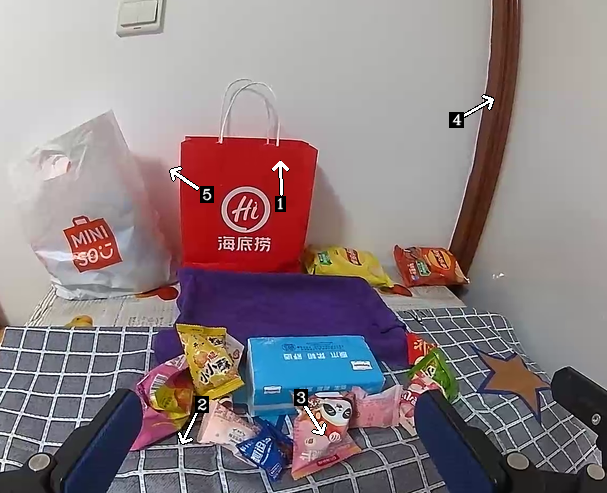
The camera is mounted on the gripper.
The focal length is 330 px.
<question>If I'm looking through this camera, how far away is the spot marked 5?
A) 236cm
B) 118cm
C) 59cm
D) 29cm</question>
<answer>C</answer>
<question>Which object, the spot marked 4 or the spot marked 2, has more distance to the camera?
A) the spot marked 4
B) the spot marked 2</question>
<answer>A</answer>
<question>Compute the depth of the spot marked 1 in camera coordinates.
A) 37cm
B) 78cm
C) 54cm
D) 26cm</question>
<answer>C</answer>
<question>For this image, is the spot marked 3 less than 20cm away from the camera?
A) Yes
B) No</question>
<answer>B</answer>
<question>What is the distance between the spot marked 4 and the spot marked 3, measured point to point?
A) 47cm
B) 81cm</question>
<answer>B</answer>
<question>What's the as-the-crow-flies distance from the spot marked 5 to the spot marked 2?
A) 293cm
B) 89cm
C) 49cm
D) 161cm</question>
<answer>C</answer>
